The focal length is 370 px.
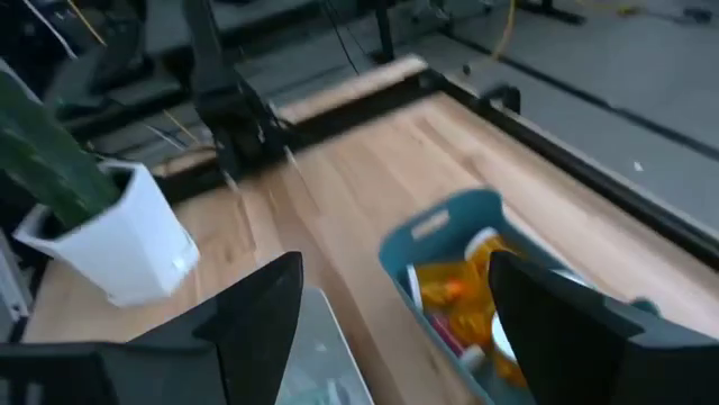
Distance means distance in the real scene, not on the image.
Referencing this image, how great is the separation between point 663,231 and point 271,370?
0.457 metres

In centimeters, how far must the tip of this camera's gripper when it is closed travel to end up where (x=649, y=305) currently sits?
25.8

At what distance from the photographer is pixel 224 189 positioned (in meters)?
0.605

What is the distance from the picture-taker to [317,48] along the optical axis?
3.266 m

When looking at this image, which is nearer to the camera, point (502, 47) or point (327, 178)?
point (327, 178)

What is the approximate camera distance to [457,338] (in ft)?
1.133

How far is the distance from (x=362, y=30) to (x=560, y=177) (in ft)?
10.834

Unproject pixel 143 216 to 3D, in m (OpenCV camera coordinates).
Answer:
(-0.255, 0.015, 0.410)

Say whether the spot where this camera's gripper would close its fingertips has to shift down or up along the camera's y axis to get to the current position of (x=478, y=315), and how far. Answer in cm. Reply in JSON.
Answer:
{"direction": "down", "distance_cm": 8.7}

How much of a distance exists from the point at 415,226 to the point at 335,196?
0.195 metres

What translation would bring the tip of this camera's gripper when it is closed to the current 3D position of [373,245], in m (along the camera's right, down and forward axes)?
(-0.005, 0.034, 0.348)

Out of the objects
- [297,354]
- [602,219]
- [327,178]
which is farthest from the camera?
[327,178]

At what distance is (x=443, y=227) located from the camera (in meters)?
0.389

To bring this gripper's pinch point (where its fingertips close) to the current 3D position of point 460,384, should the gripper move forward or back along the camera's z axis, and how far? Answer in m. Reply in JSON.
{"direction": "forward", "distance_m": 0.214}

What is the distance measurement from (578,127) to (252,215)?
191.3 centimetres

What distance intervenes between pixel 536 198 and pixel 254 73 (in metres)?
3.145

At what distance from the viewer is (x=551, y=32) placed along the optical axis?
2761 mm

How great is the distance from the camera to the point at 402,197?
508 millimetres

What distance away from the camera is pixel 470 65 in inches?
103.16

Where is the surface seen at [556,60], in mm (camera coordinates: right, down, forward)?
(1261, -962, 2448)

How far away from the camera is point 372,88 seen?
73.5 centimetres

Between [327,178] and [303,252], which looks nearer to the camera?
[303,252]

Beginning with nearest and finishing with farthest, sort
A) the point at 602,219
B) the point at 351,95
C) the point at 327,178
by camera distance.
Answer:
the point at 602,219
the point at 327,178
the point at 351,95

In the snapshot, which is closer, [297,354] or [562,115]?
[297,354]

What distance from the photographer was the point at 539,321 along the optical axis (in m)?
0.081

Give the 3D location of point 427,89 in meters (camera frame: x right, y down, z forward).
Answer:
(0.110, -0.214, 0.687)

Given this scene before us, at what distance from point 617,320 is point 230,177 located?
0.600 meters
